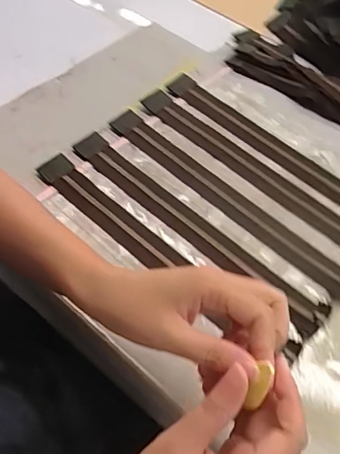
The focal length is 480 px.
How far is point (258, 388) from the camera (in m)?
0.281
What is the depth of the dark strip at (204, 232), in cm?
47.8
